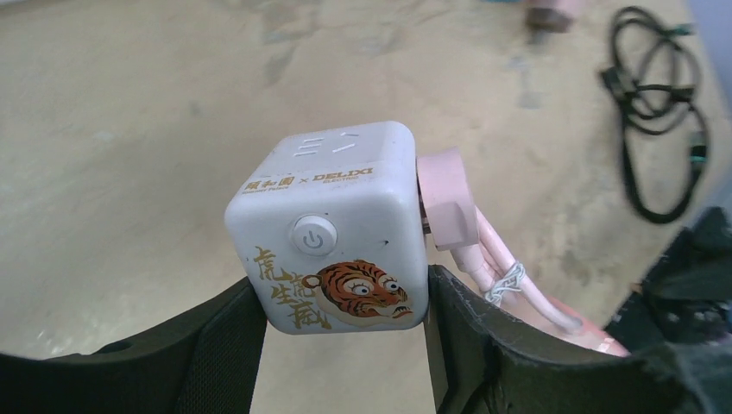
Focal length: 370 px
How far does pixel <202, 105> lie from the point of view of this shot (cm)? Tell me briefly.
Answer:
Pixel <202, 105> is at a depth of 24.1 cm.
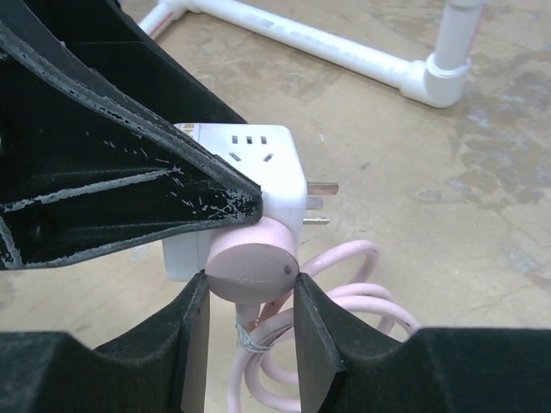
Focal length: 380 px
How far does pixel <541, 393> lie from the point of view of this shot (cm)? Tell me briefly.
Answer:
Pixel <541, 393> is at a depth of 3.1 cm.
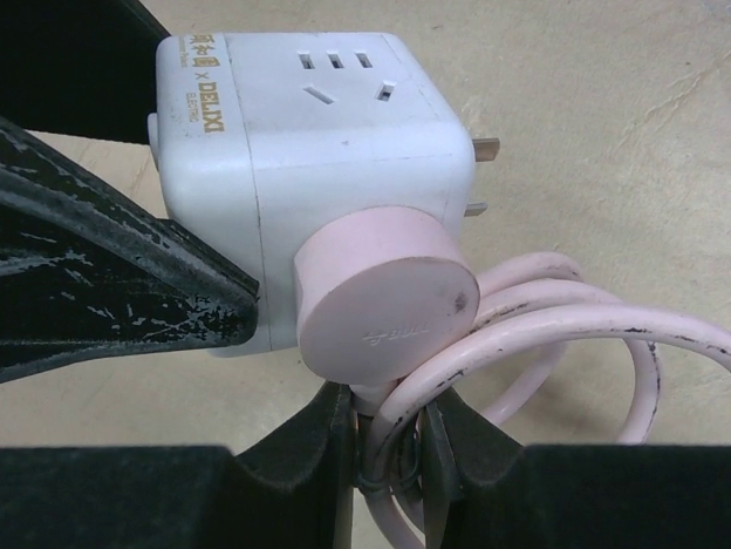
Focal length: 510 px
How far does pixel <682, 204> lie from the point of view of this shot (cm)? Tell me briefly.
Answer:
Pixel <682, 204> is at a depth of 18.4 cm.
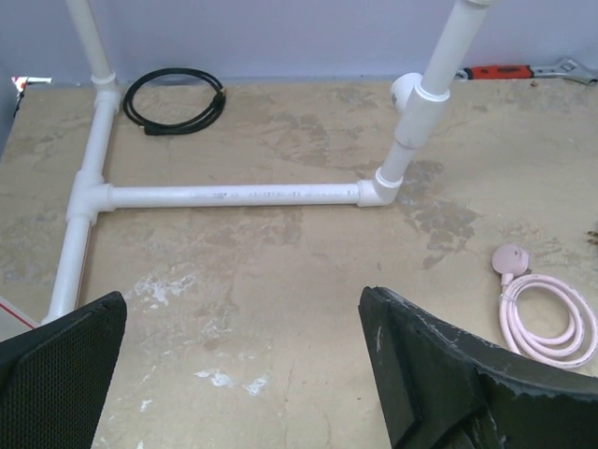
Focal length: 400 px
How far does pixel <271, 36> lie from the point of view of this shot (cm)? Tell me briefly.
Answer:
Pixel <271, 36> is at a depth of 61.5 cm.
